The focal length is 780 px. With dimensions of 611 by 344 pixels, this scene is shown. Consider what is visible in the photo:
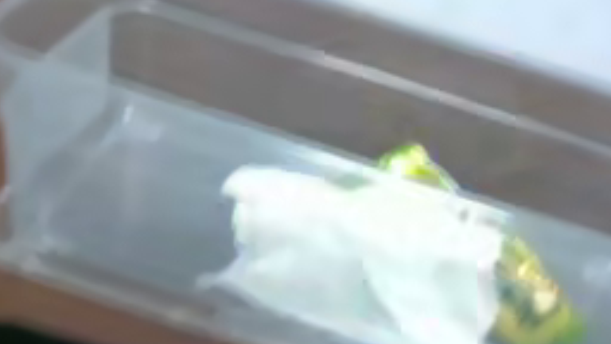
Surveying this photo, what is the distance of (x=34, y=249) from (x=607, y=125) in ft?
0.887

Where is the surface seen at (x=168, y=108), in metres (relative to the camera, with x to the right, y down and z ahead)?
(-0.047, -0.022, 0.277)

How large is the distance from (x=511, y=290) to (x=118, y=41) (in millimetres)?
234

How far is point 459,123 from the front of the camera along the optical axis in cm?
39.2

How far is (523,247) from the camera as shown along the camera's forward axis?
0.900ft

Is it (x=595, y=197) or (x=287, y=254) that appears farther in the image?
(x=595, y=197)

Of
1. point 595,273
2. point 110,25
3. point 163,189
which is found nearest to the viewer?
point 595,273

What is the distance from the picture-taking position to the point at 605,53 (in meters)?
0.579

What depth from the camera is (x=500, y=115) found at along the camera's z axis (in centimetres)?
38.2

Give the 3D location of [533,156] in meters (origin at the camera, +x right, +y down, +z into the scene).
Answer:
(0.117, -0.008, 0.390)

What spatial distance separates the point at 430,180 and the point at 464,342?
95 mm

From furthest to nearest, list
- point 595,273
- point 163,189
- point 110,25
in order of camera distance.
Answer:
point 110,25 > point 163,189 > point 595,273

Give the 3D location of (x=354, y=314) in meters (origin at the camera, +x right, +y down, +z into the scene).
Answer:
(0.022, 0.060, 0.329)

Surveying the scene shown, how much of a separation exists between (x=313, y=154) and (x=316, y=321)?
0.298ft

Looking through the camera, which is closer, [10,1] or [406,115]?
[10,1]

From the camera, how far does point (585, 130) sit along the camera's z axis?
0.373 metres

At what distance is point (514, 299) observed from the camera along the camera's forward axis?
294 millimetres

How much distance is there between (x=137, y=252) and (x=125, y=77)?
12.3cm

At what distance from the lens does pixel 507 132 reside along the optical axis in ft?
1.269

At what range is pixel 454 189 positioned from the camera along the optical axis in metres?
0.408

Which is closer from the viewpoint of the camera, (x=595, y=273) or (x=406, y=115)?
(x=595, y=273)

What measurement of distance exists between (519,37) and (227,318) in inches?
14.42

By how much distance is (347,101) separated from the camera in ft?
1.322
